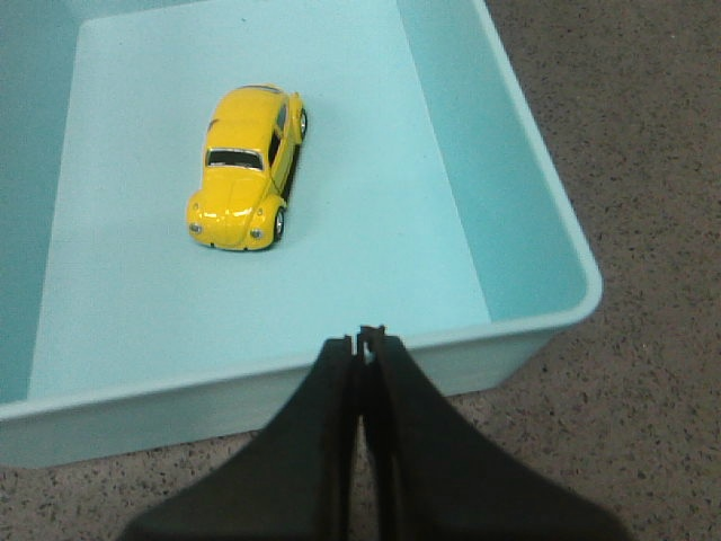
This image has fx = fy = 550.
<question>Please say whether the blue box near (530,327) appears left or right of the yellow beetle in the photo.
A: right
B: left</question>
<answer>A</answer>
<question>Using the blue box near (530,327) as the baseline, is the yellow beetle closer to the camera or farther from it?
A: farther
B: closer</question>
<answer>A</answer>
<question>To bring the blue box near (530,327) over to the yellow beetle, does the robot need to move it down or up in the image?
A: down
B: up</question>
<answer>B</answer>
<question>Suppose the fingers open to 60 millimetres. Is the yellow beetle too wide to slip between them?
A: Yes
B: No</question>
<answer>B</answer>
